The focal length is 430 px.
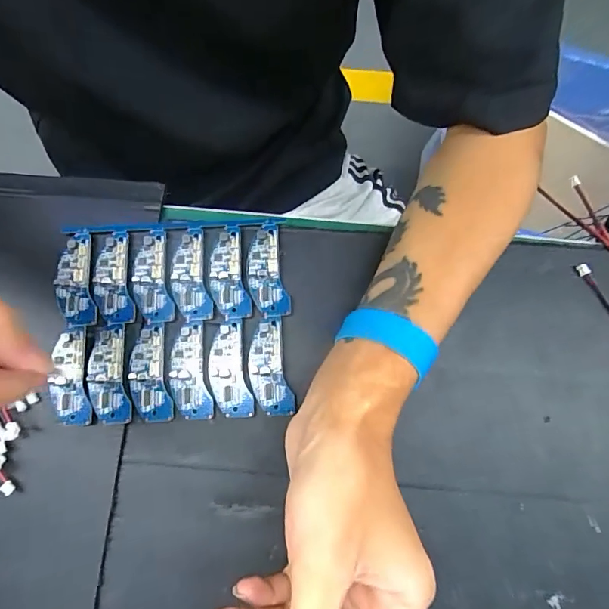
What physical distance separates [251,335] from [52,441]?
0.145 meters

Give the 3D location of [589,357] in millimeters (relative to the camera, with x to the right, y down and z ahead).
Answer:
(190, 36, 290)

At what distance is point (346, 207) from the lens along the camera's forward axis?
0.502 meters

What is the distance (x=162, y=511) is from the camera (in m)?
0.273

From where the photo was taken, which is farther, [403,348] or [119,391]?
[119,391]

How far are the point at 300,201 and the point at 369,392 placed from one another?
33.8 cm

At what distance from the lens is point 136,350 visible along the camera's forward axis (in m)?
0.288

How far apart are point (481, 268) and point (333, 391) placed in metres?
0.111

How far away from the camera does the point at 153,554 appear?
0.873 ft

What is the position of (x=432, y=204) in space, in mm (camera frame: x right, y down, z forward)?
(76, -59, 258)

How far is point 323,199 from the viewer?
50.1 cm

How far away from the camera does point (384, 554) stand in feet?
0.585

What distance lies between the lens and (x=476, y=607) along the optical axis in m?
0.262

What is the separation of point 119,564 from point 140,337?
13.9 centimetres

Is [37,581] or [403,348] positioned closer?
[403,348]

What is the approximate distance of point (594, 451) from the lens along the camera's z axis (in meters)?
0.275

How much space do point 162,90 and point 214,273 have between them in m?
0.166

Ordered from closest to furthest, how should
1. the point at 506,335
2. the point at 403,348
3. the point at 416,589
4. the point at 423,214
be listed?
the point at 416,589
the point at 403,348
the point at 423,214
the point at 506,335

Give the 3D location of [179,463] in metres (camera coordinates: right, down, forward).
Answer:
(-0.080, 0.102, 0.279)

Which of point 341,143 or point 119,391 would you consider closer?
point 119,391

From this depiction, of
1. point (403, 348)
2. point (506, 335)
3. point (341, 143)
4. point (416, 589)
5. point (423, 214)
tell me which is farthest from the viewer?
point (341, 143)

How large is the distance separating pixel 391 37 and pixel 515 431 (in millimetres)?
267

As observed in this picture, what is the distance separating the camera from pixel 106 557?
0.266 meters
